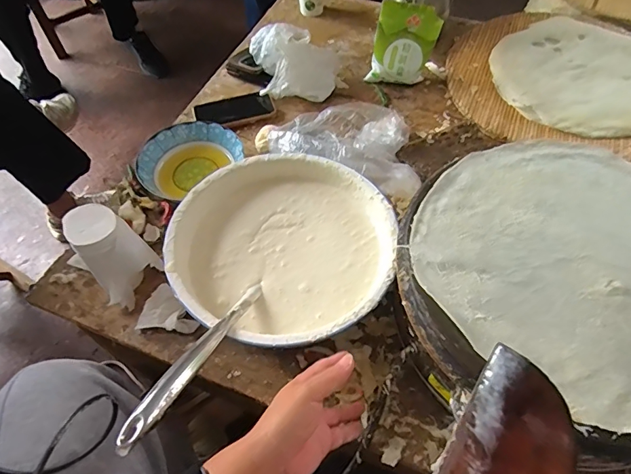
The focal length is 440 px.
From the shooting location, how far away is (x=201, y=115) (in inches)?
33.02

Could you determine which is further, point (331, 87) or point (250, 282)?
point (331, 87)

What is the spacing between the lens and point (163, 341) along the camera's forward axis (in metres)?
0.587

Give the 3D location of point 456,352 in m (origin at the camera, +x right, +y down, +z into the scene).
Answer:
(0.136, 0.111, 0.427)

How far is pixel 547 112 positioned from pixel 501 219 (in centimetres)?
40.6

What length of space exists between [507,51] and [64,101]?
1172mm

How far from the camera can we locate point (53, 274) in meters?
0.643

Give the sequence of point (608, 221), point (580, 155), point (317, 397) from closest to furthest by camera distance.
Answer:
point (317, 397) → point (608, 221) → point (580, 155)

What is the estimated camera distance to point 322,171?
25.38 inches

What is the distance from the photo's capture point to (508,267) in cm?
46.9

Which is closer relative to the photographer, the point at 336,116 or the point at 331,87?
the point at 336,116

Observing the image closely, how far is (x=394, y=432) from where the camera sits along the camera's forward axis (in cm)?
51.9

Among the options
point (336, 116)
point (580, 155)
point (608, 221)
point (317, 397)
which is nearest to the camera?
point (317, 397)

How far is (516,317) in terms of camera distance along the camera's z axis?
1.441ft

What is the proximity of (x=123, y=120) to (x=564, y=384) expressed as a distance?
1.500 m

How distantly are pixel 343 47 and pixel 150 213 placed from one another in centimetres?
56.0

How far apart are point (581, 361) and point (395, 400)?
0.707 ft

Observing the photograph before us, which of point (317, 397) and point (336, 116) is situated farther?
point (336, 116)

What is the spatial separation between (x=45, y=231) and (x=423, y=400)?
115.0 centimetres

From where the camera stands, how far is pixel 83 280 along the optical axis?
0.641m

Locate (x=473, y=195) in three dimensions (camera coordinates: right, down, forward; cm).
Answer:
(19.0, -4.9, 53.2)

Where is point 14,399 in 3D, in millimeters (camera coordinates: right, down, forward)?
(-303, 164, 446)

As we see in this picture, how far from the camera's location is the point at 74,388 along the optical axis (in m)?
0.462
